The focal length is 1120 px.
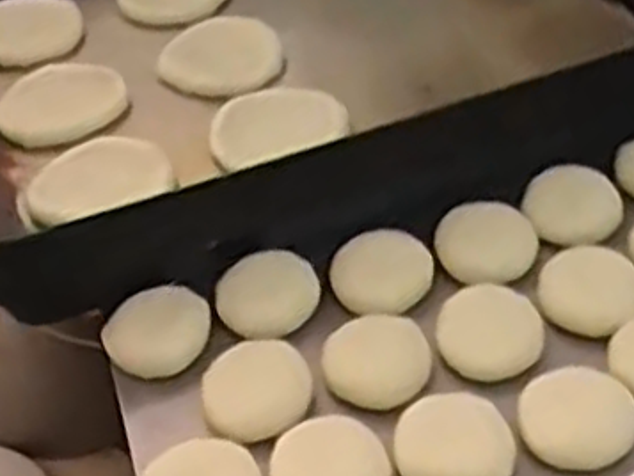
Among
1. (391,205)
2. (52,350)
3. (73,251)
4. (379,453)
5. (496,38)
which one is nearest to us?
(379,453)

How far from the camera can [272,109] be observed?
833 mm

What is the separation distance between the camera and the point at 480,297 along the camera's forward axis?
733 millimetres

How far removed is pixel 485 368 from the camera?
0.706m

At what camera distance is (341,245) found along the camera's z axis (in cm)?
77.8

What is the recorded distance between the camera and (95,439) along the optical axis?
169.4 centimetres

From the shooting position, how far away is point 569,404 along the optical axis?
0.670 meters

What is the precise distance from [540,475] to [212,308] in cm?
23.8

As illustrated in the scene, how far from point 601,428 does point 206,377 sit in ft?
0.801

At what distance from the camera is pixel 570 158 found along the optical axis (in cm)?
82.5

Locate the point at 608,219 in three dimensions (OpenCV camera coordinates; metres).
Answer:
(0.204, -0.013, 0.782)

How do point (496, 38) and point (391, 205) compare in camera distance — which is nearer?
point (391, 205)

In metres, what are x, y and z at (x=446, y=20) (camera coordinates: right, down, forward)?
(0.111, -0.186, 0.951)

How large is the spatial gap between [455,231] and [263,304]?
0.142 meters

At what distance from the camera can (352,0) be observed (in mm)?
991

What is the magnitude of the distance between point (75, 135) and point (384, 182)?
9.84 inches

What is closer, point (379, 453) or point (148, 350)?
point (379, 453)

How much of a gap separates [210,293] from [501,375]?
204 mm

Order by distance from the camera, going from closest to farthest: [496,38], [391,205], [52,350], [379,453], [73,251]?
[379,453], [73,251], [391,205], [496,38], [52,350]

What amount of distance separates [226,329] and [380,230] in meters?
0.130

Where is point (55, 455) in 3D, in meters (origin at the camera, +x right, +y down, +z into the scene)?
(-0.396, 0.330, 1.700)

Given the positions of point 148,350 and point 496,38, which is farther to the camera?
point 496,38

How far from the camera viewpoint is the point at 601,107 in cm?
80.5
